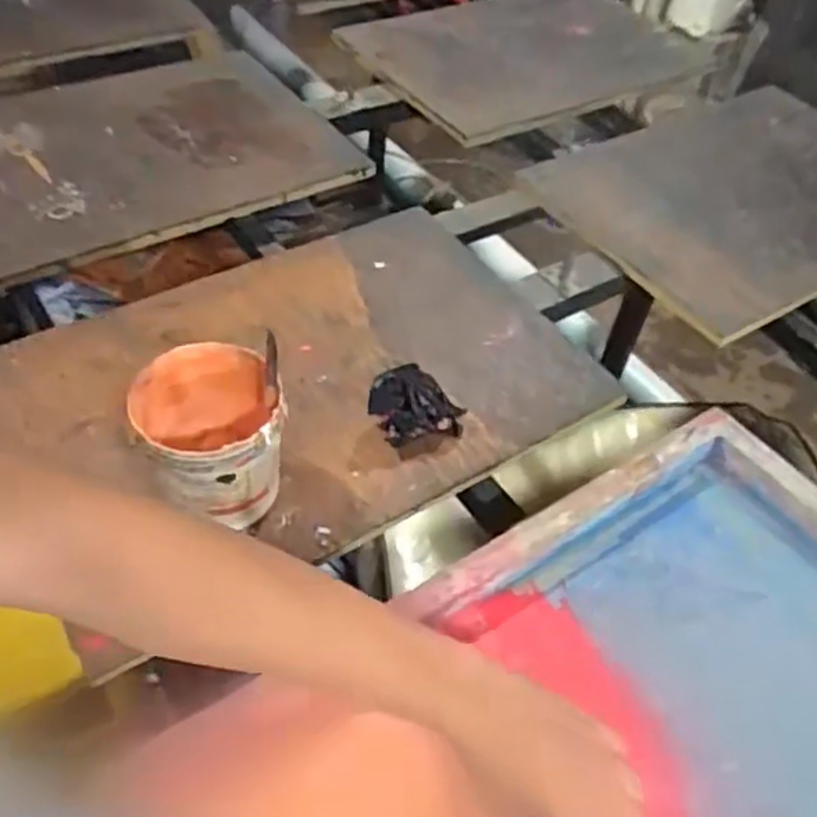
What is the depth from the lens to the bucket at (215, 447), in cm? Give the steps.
Edges: (228, 342), (228, 527)
True span parallel to the image plane ≈ 16.1 cm
Apparent span = 527 - 342 = 185 px
Focal length ≈ 810 px
Distance from the camera = focal length × true span / apparent span = 810 × 16.1 / 185 = 70.5 cm
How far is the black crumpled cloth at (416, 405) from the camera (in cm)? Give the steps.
Edges: (366, 409), (466, 409)
True span parallel to the image plane ≈ 9.9 cm
Apparent span = 466 - 366 = 100 px
Distance from the camera = focal length × true span / apparent span = 810 × 9.9 / 100 = 80.2 cm
